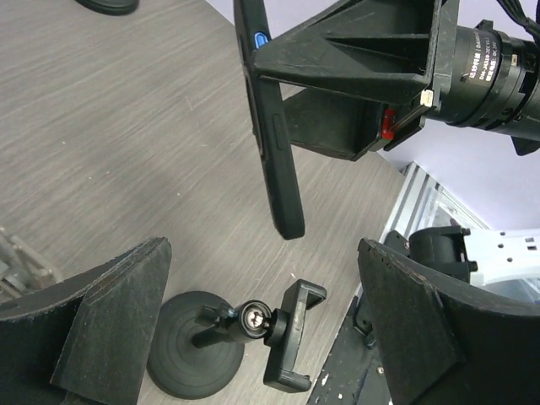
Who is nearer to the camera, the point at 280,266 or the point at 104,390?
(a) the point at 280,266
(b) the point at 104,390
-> b
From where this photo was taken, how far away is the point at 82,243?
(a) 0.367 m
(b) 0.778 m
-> a
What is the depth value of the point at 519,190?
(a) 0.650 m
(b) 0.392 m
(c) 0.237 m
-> a
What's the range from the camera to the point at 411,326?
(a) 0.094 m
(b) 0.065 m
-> a
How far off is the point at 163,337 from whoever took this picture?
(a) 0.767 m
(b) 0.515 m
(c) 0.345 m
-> c
